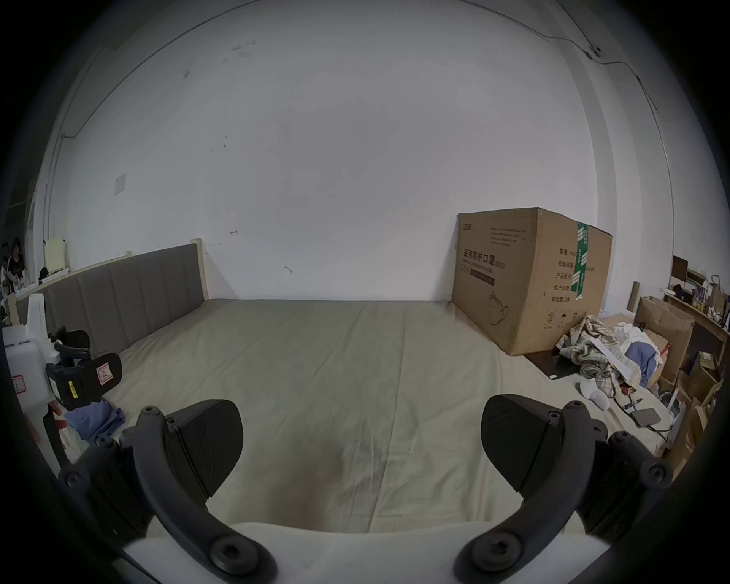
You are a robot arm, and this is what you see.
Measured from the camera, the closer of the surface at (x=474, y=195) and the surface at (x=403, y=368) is the surface at (x=403, y=368).
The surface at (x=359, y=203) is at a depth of 103.3cm.
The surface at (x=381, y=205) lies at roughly 103.6cm from the camera.
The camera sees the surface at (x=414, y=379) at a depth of 53.3cm.
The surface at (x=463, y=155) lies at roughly 93.2cm from the camera.
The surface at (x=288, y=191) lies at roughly 100.6cm from the camera.
